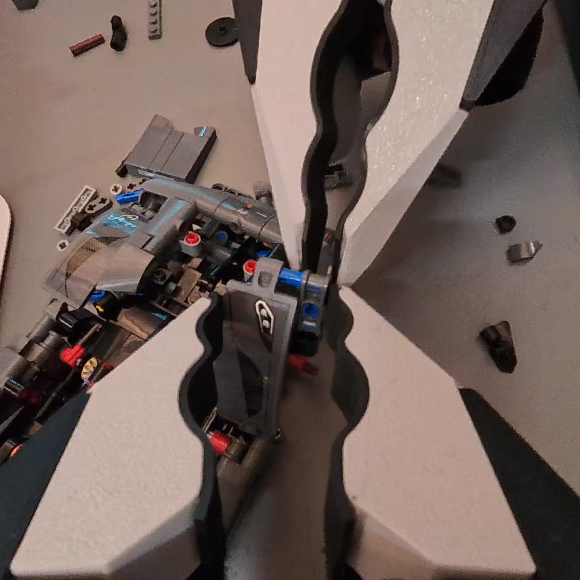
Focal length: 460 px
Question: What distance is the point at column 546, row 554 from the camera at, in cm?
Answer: 6.1 centimeters.

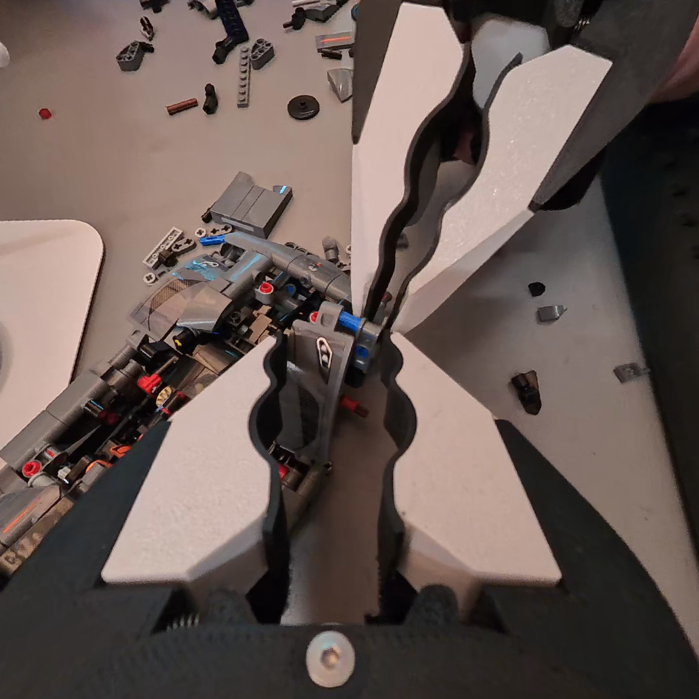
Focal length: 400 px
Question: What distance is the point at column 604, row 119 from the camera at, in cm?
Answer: 12.2 centimeters.

